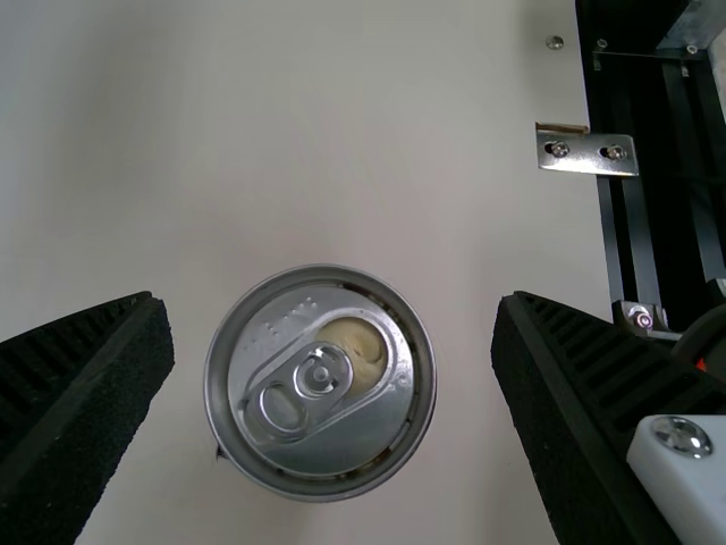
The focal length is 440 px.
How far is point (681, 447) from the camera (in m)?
0.061
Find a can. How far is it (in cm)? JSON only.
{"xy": [321, 371], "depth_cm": 24.8}
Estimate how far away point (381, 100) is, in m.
0.324
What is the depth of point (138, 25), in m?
0.344
